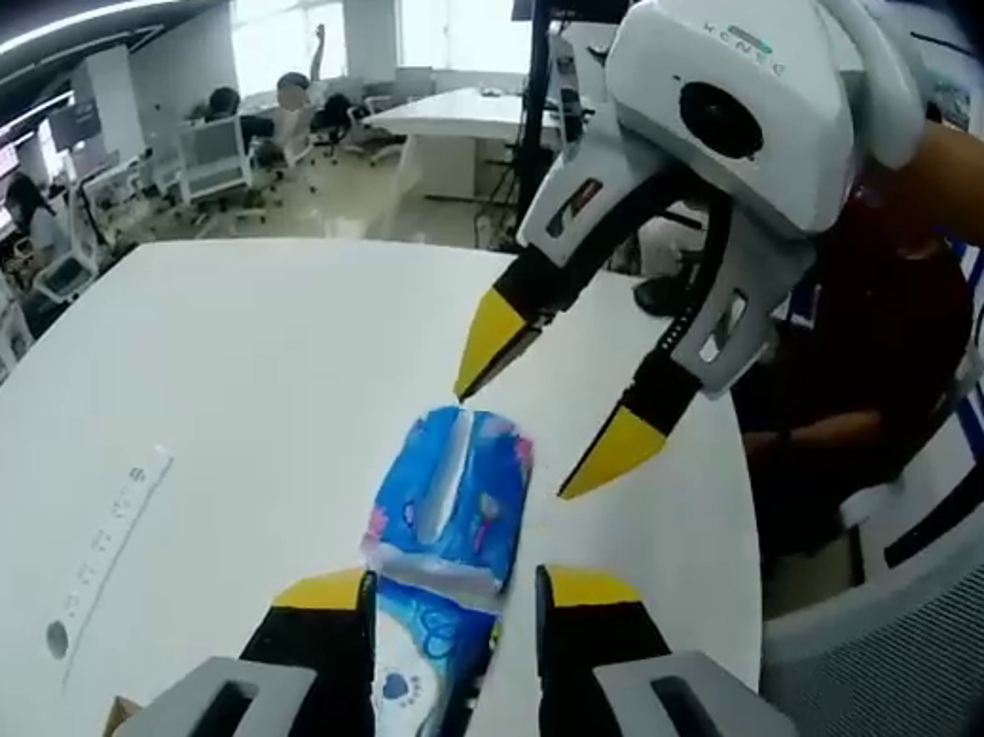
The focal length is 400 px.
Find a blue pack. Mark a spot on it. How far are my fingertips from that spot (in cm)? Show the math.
Where the fingertips would meet: pixel (437, 552), depth ≈ 12.4 cm
Blue pack: pixel (463, 542), depth ≈ 23.8 cm
Forward = object depth - fingertip depth = 23.8 - 12.4 = 11.4 cm
Right of the fingertips ≈ 1.4 cm
Down from the fingertips ≈ 4.0 cm
Total distance = √(forward² + right² + down²) = √(11.4² + 1.4² + 4.0²) = 12.2 cm
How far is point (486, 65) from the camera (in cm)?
316.6
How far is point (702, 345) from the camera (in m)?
0.114
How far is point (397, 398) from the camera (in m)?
0.387
